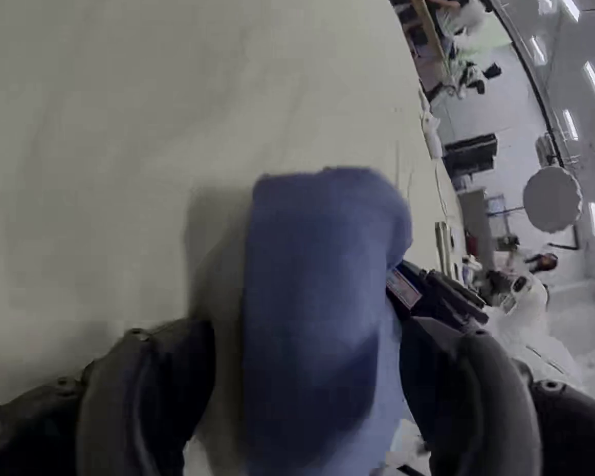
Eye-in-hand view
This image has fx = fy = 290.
Does pixel (x=512, y=53) fall at a range of less than 300 cm from the camera? Return a boolean.
Answer: False
How far back from the lens is pixel (x=67, y=56) (cm)?
Answer: The depth is 6.9 cm.
the depth at pixel (x=190, y=41) (cm)?
Answer: Approximately 11.5 cm.
Compared to pixel (x=66, y=295), how much farther from the lens is pixel (x=234, y=129) (cm)?
Answer: Around 6.5 cm, I think.
Work out how far pixel (x=496, y=37) is from the camera's viewpoint. Measure in cm.
Answer: I'd say 322.5 cm.
